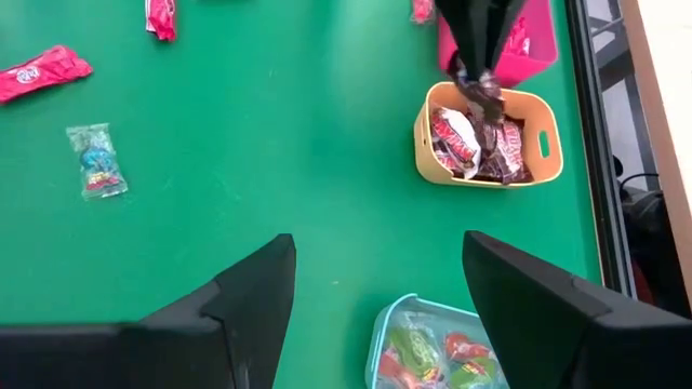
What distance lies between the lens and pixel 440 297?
0.363 metres

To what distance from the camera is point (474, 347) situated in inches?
13.27

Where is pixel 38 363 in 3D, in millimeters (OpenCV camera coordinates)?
(-30, 17, 34)

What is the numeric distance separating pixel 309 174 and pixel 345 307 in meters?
0.140

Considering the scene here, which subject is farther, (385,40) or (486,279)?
(385,40)

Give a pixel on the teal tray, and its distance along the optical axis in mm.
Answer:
(381, 329), 296 mm

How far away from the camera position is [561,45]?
51.8cm

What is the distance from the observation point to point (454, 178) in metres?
0.363

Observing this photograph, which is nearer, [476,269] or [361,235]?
[476,269]

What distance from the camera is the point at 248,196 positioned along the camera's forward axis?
353mm

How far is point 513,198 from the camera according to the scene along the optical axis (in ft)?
1.372

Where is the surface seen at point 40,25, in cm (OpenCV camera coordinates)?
(-31.6, -17.6, 36.2)

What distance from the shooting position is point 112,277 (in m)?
0.307

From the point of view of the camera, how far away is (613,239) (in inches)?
16.17

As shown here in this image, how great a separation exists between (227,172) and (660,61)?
0.637m

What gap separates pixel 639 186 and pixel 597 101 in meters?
0.719

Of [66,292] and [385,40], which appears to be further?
[385,40]

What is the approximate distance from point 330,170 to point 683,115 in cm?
51.8
